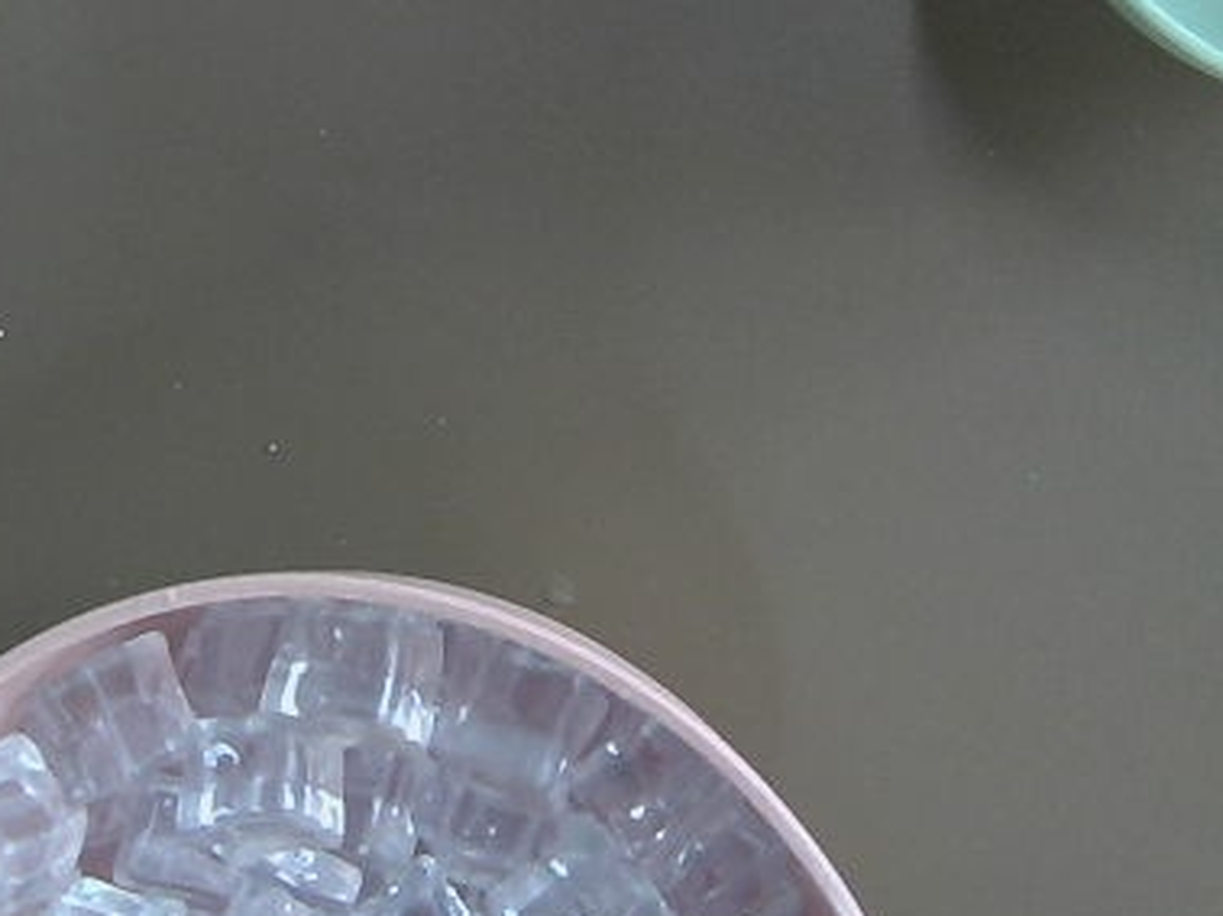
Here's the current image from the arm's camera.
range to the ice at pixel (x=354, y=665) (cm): 25.0
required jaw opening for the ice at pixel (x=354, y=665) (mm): 20
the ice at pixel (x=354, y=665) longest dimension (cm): 2.9
